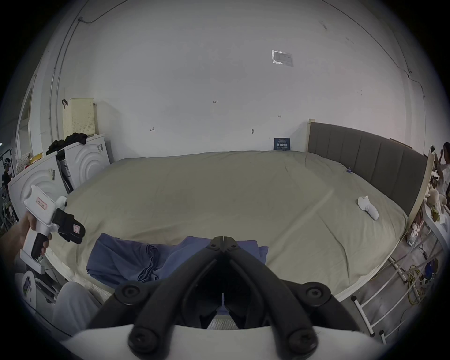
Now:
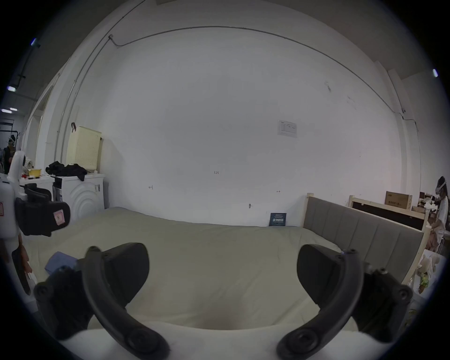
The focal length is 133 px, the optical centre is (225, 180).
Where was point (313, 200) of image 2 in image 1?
[315, 124]
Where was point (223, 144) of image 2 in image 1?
[218, 74]
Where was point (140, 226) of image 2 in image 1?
[147, 164]
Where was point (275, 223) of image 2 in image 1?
[280, 148]
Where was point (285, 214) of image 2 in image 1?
[288, 139]
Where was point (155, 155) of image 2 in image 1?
[152, 98]
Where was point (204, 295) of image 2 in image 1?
[216, 199]
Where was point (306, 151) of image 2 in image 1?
[304, 80]
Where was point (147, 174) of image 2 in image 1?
[146, 118]
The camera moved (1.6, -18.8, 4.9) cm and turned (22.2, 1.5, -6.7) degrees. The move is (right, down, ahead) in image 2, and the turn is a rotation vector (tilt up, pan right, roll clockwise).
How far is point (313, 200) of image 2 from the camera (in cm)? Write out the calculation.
Match in image 1: (315, 124)
Lens distortion: too large to triangulate
Estimated depth ≈ 104.8 cm
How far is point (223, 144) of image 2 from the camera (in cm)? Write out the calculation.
Match in image 1: (218, 74)
Lens distortion: too large to triangulate
Estimated depth ≈ 118.3 cm
